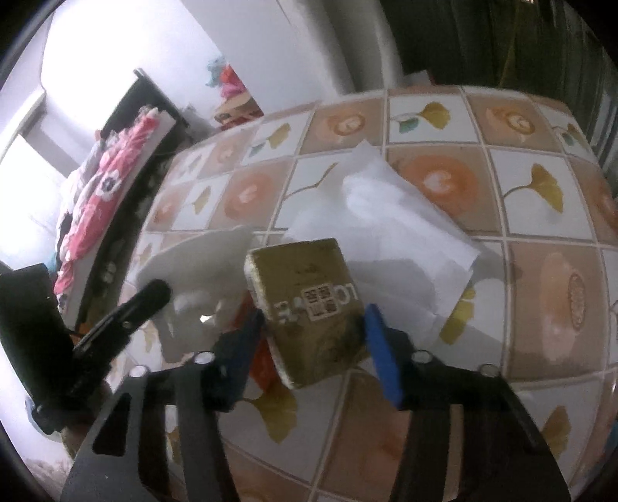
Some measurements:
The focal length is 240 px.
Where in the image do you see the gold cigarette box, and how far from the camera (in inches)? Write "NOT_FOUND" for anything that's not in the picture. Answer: (305, 305), 4.2 inches
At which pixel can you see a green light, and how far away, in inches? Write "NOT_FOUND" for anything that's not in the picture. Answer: NOT_FOUND
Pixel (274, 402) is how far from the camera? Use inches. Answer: Approx. 4.8 inches
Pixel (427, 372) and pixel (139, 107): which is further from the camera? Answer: Pixel (139, 107)
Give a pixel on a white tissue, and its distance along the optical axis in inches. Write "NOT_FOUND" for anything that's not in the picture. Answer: (390, 216), 5.8 inches
